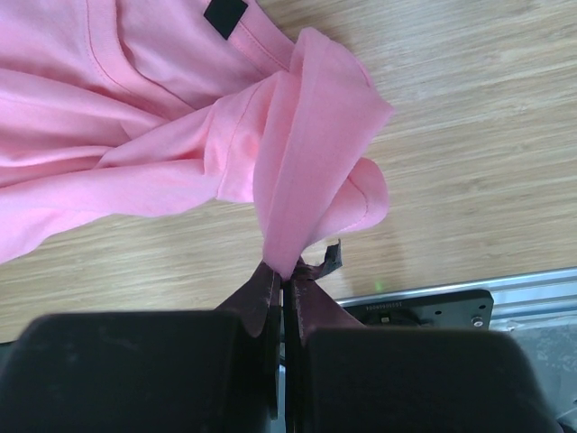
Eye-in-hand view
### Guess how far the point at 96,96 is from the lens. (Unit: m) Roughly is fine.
The depth of the point at 96,96 is 0.20 metres.

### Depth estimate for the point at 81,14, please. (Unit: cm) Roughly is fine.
From where the picture was taken, the point at 81,14 is about 18 centimetres away.

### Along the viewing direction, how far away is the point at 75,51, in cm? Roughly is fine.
The distance between the lens and the point at 75,51 is 19 centimetres.

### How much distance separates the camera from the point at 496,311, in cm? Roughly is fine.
The camera is separated from the point at 496,311 by 35 centimetres.

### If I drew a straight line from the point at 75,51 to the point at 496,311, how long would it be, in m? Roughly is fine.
The vector from the point at 75,51 to the point at 496,311 has a length of 0.40 metres.

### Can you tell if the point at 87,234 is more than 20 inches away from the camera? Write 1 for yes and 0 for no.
0

